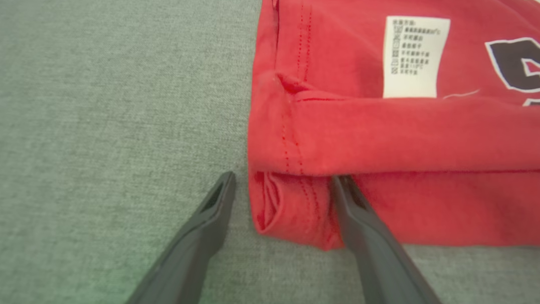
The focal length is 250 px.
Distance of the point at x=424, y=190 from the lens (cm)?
Roughly 9.7 cm
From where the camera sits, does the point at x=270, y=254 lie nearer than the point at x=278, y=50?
Yes
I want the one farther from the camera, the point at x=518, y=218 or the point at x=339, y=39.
The point at x=339, y=39
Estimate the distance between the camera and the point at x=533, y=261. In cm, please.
Roughly 8.9 cm
